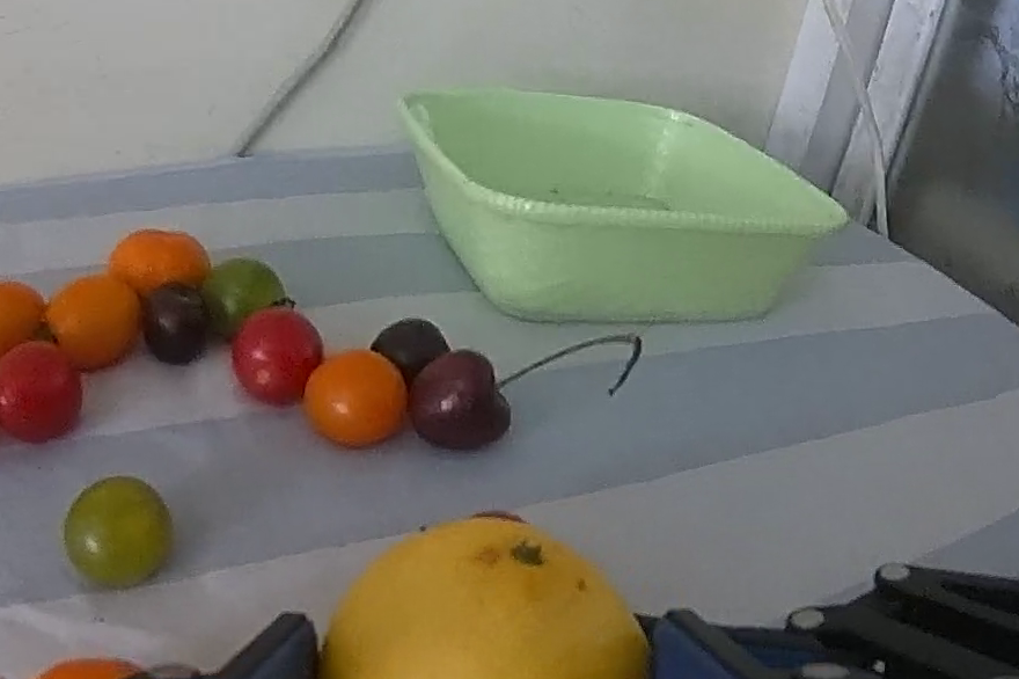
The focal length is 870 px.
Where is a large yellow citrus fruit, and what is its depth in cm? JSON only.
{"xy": [486, 677], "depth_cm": 12.5}
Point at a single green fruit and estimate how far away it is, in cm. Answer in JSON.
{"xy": [116, 546], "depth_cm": 19.0}
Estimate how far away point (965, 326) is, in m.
0.41
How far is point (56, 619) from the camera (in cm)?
19.0
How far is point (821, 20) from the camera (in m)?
0.57
